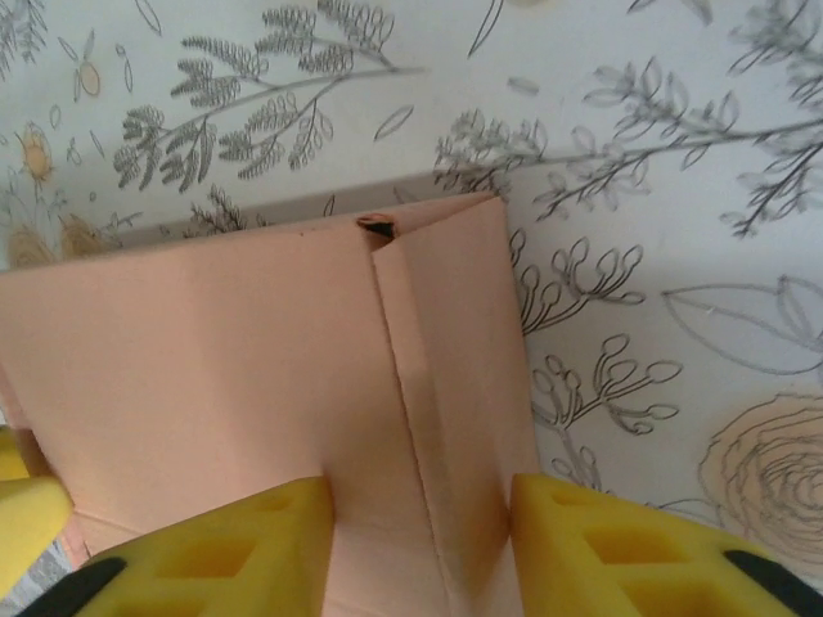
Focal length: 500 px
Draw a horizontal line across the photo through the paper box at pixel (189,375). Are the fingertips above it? No.
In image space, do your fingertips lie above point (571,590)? Yes.
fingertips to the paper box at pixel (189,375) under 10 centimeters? Yes.
